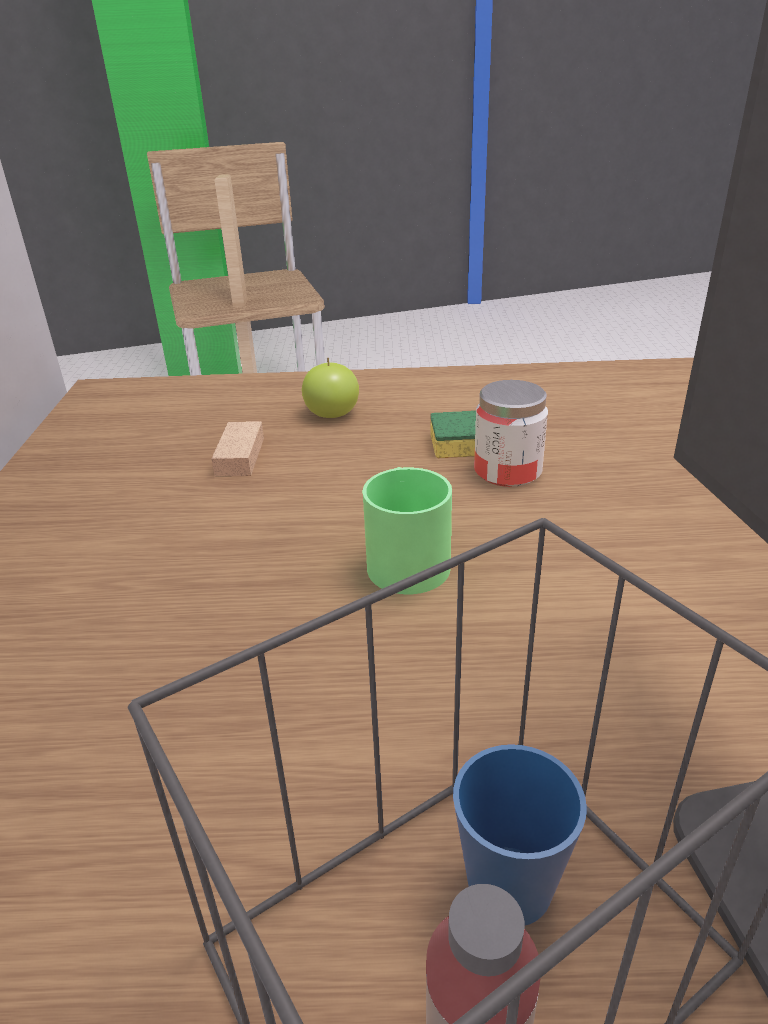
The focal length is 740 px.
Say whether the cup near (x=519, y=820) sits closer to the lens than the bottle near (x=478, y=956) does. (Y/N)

N.

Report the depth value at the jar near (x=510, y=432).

742 millimeters.

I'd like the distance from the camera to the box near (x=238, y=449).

823 millimeters.

